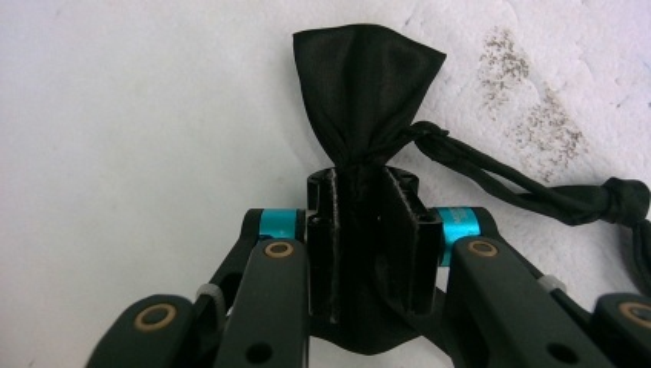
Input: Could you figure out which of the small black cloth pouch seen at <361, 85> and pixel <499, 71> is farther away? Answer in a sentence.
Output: Pixel <499, 71> is deeper.
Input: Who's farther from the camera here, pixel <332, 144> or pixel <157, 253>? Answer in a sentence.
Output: Pixel <157, 253> sits farther back.
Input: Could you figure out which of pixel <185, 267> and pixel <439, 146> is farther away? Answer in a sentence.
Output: Pixel <185, 267> lies farther out.
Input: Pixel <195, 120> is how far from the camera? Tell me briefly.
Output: 11.8 cm, roughly.
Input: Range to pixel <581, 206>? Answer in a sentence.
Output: It's 9.7 cm away.
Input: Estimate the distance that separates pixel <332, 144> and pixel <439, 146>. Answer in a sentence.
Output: It comes to 2.9 cm.
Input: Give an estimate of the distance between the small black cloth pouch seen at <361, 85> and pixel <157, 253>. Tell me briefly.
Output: Approximately 8.9 cm.
